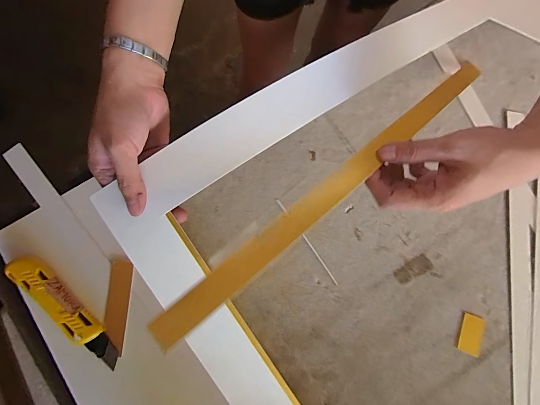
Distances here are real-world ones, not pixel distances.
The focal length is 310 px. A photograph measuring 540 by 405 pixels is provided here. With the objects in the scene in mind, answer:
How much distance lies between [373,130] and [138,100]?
30.7 centimetres

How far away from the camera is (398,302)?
0.39m

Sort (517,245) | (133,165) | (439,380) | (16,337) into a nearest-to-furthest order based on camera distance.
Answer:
(133,165), (16,337), (439,380), (517,245)

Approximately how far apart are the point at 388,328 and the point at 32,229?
1.453 ft

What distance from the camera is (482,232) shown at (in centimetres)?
41.7

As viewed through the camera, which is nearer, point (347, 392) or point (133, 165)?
point (133, 165)

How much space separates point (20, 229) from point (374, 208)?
1.429ft

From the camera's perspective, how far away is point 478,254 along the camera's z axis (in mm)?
412

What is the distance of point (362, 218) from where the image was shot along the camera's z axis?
40.3 centimetres

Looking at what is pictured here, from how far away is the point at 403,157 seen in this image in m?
0.30

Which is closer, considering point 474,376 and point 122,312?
point 122,312

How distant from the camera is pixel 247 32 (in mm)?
603

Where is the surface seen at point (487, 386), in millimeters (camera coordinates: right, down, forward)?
(250, 213, 382)

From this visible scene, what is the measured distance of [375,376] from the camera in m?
0.37

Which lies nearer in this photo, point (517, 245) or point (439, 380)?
point (439, 380)

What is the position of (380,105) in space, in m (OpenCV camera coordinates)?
(0.150, -0.135, 0.441)

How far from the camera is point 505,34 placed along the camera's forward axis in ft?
1.59

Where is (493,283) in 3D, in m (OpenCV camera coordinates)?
(0.274, 0.101, 0.409)

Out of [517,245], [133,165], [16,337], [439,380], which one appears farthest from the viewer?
[517,245]

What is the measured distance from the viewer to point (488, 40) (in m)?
0.48

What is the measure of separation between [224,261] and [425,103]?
301mm

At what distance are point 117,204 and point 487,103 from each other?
1.638 feet

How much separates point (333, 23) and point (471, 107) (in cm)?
32.7
